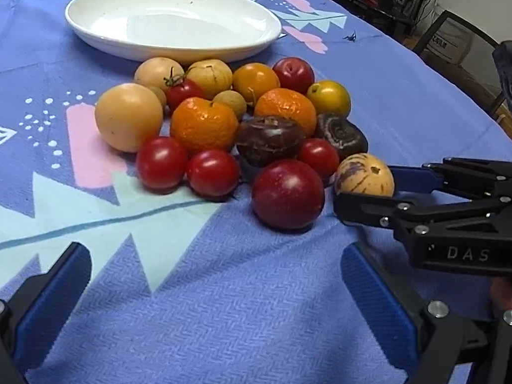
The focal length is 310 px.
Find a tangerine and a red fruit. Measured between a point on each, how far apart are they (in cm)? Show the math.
Tangerine: pixel (288, 103), depth ≈ 21.0 cm
Red fruit: pixel (288, 198), depth ≈ 15.7 cm
Gap in the image plane ≈ 6.0 cm
Depth gap = 21.0 − 15.7 = 5.3 cm
Straight-line distance = √(gap in the image plane² + depth gap²) = √(6.0² + 5.3²) = 8.0 cm
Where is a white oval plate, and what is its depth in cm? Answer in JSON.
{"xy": [133, 20], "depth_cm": 35.6}
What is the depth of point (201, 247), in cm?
15.2
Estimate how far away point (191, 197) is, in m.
0.180
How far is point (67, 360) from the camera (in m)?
0.101
